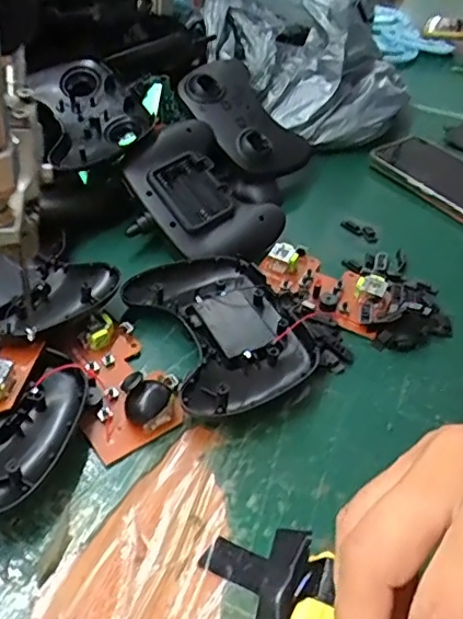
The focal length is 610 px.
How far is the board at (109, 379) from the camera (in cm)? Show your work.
Opposite edges: (80, 334), (144, 446)
True size ≈ 7.2 cm
Size in the image = sqrt((144 - 80)^2 + (446 - 334)^2) = 129 px
Distance = focal length * true size / size in the image = 610 * 7.2 / 129 = 34.0 cm
